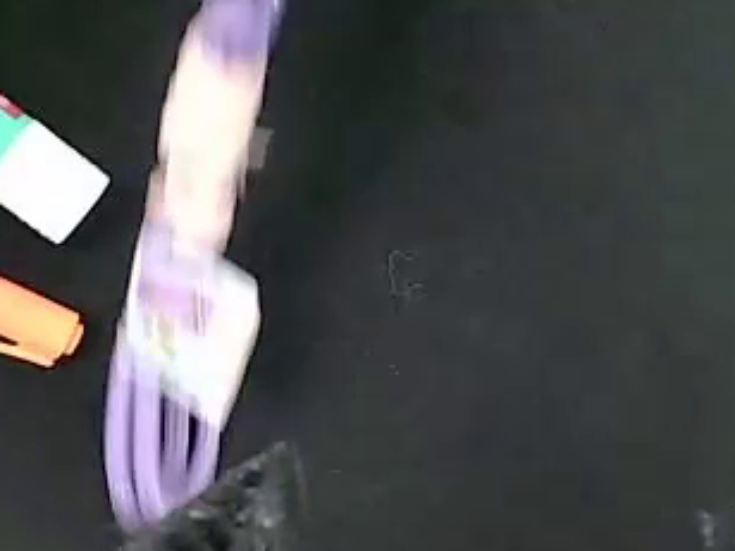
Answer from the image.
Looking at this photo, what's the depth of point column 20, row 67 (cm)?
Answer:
26.4 centimeters
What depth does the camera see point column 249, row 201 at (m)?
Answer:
0.281 meters
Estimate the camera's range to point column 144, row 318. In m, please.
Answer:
0.249 meters
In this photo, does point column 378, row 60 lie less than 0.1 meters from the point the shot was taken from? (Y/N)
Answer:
N
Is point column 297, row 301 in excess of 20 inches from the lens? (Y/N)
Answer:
N
